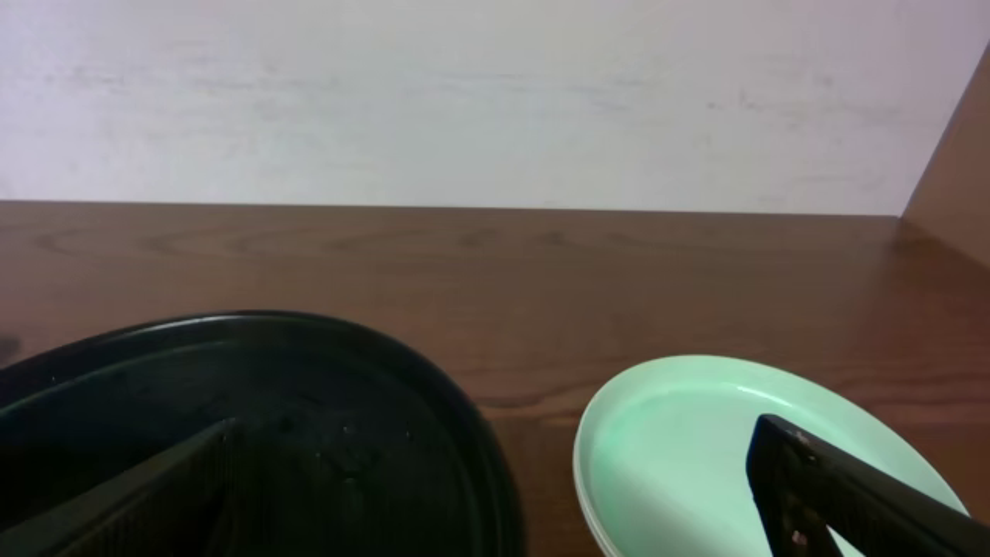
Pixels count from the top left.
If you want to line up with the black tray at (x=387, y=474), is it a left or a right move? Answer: left
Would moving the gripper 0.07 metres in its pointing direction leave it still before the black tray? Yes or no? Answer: Yes.
